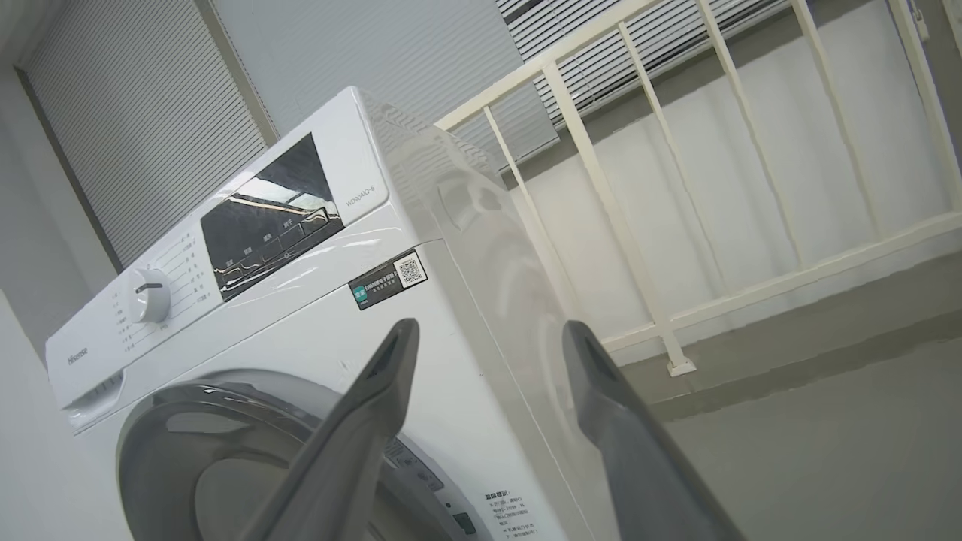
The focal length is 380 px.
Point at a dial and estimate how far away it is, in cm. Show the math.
Pixel: (149, 294)
Edge pixels: (149, 269), (149, 322)
Apparent size = 322 − 269 = 53 px
Actual size ≈ 5.0 cm
Distance = focal length × actual size / apparent size = 380 × 5.0 / 53 = 35.8 cm
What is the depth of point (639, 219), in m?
1.051
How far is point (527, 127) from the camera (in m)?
0.980
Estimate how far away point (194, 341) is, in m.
0.340
